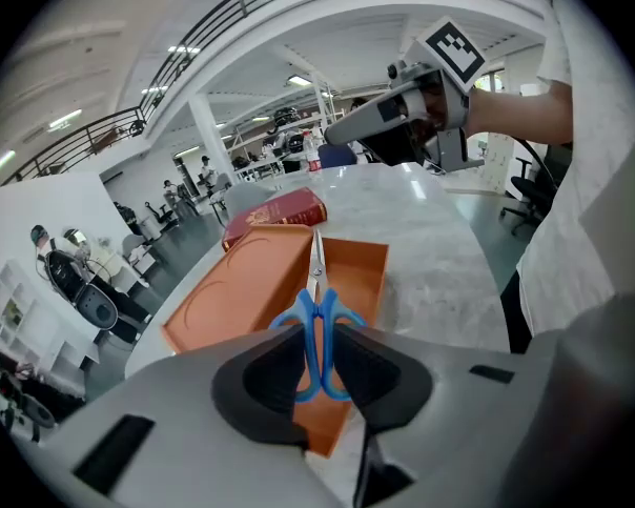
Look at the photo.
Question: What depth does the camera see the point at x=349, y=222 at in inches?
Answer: 15.0 inches

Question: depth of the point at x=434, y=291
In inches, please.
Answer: 7.8 inches

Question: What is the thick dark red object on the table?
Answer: It looks like a thick hardcover book.

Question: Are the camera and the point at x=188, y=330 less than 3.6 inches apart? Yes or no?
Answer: No

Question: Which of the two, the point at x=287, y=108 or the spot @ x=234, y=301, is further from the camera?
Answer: The point at x=287, y=108

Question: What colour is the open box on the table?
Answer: Orange

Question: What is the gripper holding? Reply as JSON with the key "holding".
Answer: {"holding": "scissors"}

